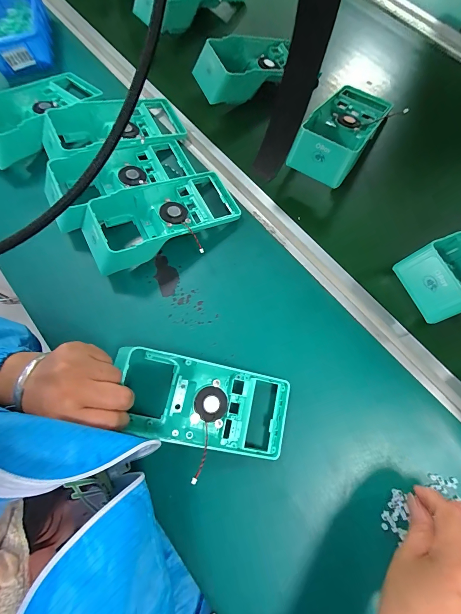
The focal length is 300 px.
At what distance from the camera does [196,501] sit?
308 mm

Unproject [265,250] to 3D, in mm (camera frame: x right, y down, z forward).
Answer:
(44, -72, 382)

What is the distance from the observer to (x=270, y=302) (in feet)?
1.19

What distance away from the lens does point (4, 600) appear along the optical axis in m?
0.17

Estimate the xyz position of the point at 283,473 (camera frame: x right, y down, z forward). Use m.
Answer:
(0.055, 0.175, 0.312)

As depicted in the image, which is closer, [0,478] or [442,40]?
[0,478]

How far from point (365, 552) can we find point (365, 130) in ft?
1.64

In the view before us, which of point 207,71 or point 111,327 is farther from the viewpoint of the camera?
point 207,71

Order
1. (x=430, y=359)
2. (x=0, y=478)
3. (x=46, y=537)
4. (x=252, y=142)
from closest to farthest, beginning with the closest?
1. (x=0, y=478)
2. (x=46, y=537)
3. (x=430, y=359)
4. (x=252, y=142)

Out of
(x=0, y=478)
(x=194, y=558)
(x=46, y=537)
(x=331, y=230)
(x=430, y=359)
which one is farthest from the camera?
(x=331, y=230)

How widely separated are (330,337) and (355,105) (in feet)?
1.14

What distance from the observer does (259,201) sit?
412mm

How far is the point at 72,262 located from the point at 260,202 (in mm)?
262

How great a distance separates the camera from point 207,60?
418 millimetres

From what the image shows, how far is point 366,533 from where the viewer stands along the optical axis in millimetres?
287

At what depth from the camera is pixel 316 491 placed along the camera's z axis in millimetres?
303

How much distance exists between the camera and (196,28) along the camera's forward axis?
512mm

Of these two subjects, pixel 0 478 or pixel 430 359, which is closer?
pixel 0 478

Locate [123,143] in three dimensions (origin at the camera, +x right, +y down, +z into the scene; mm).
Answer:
(-141, -217, 395)

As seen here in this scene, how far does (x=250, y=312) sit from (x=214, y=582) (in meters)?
0.28

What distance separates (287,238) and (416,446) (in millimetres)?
274

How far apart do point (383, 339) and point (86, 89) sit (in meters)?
0.56

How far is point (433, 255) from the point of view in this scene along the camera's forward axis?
32.0cm
